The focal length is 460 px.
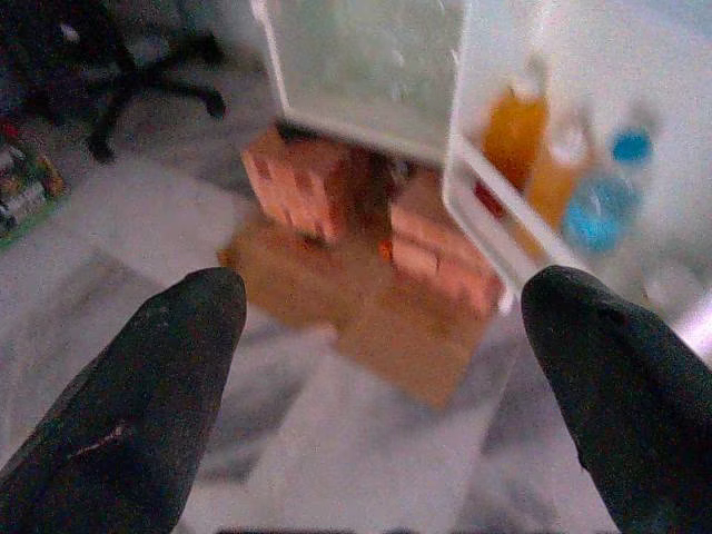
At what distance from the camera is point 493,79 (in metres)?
0.52

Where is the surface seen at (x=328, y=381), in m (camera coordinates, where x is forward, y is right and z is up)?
(0.838, -0.055, -0.208)

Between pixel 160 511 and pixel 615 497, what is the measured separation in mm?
70

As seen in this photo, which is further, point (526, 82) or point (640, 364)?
point (526, 82)

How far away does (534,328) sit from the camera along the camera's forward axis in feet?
0.32

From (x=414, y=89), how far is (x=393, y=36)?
10.0cm

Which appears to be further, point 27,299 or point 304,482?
point 27,299

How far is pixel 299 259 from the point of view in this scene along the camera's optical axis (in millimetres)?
988

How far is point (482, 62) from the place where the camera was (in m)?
0.50

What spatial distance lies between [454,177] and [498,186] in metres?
0.10

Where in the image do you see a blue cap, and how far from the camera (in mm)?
(631,146), 395 mm

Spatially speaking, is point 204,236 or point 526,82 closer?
point 526,82

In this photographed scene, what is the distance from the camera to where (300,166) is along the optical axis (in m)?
0.89

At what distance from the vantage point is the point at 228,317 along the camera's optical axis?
0.306 ft

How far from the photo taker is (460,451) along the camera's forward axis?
2.486ft

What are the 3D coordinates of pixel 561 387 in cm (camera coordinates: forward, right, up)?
(8.8, 3.9, -2.3)

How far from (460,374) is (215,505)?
1.530ft

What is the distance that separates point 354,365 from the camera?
0.85 metres
